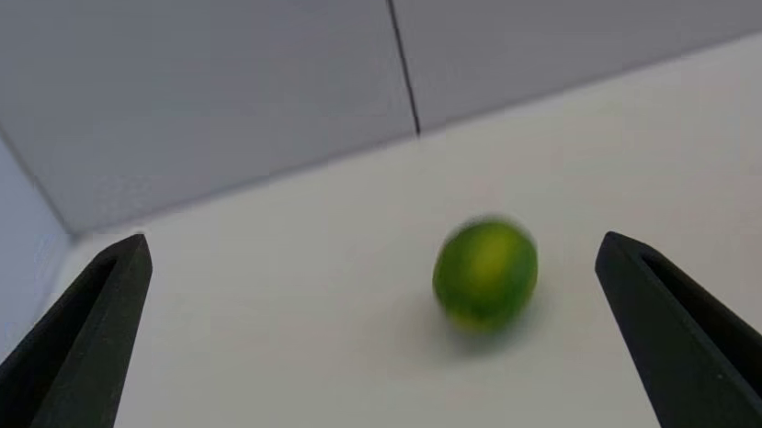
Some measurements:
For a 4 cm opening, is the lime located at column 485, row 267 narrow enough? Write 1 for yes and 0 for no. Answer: 0
